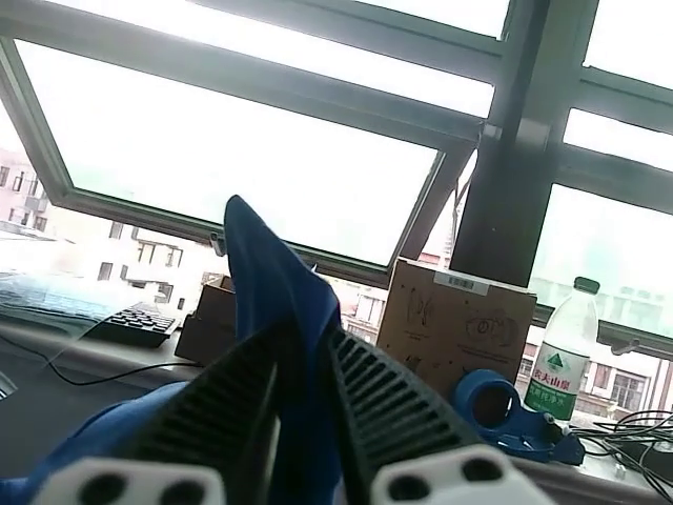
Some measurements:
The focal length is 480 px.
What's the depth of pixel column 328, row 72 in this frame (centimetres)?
63.7 centimetres

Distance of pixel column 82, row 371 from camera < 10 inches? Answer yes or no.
no

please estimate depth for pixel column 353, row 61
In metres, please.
0.624 metres

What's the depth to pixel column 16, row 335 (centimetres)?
61.0 centimetres

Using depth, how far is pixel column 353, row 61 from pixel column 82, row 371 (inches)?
20.8 inches

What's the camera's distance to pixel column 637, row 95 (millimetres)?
636 millimetres

